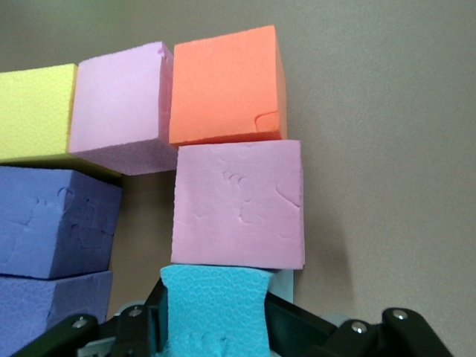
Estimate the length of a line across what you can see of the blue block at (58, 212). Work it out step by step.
Actual size ≈ 6.0 cm
Endpoints: (55, 277), (61, 169)
Size in the image = sqrt((61 - 55)^2 + (277 - 169)^2) = 108 px
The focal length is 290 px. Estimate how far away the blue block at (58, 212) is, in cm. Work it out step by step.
Depth = focal length * actual size / size in the image = 290 * 6.0 / 108 = 16.1 cm
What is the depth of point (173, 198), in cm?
21.1
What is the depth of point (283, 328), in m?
0.104
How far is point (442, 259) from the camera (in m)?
0.162
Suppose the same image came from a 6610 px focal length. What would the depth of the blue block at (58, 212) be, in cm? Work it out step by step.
Depth = focal length * actual size / size in the image = 6610 * 6.0 / 108 = 367.2 cm
